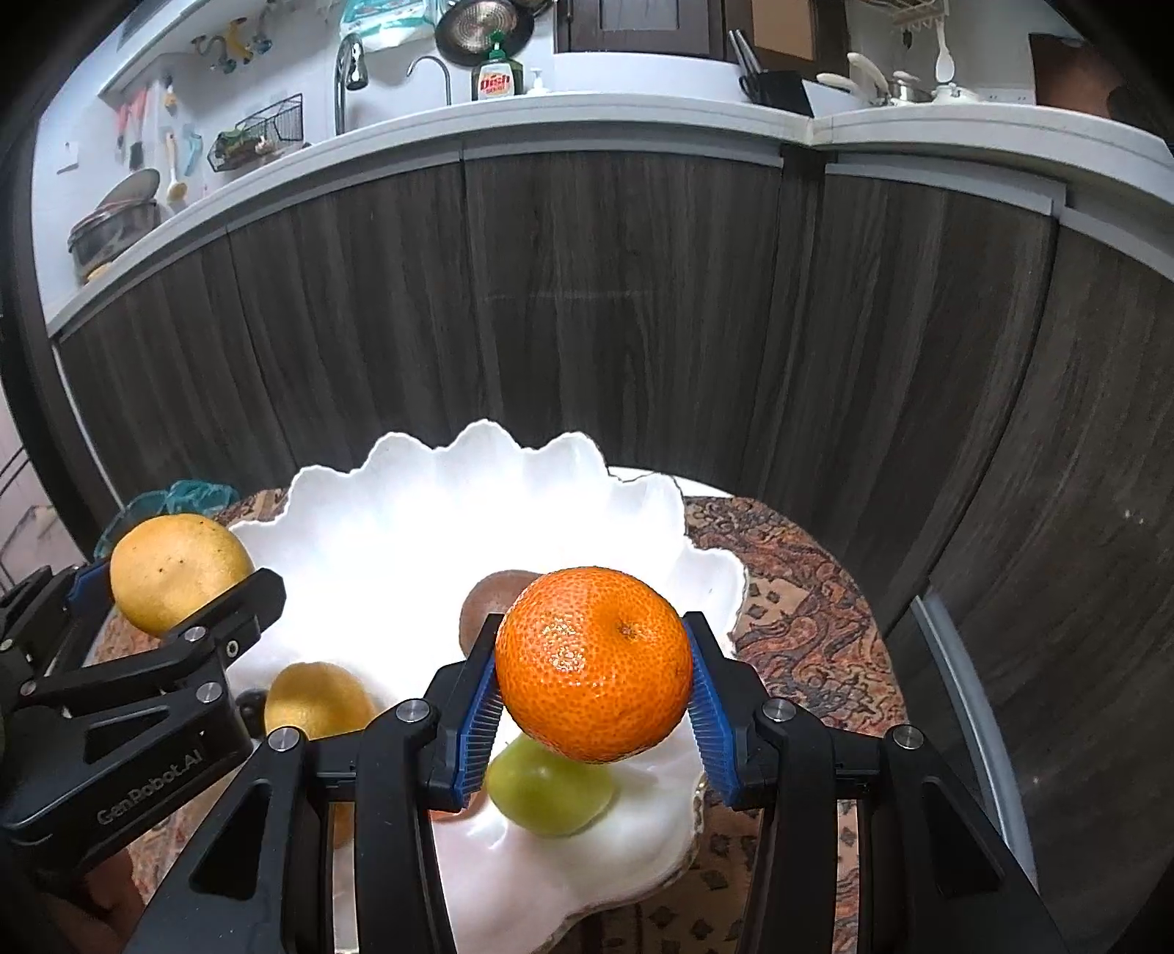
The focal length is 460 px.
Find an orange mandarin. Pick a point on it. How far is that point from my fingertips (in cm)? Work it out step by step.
Where the fingertips would meet: at (598, 630), depth ≈ 12.9 cm
Orange mandarin: at (595, 665), depth ≈ 8.5 cm
Forward = object depth - fingertip depth = 8.5 - 12.9 = -4.4 cm
Right of the fingertips ≈ -0.1 cm
Down from the fingertips ≈ -0.5 cm
Straight-line distance = √(forward² + right² + down²) = √((-4.4)² + (-0.1)² + (-0.5)²) = 4.4 cm
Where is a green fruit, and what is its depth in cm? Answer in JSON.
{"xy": [551, 797], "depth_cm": 13.5}
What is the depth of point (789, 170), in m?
0.417
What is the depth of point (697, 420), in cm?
66.4
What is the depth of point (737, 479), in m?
0.736
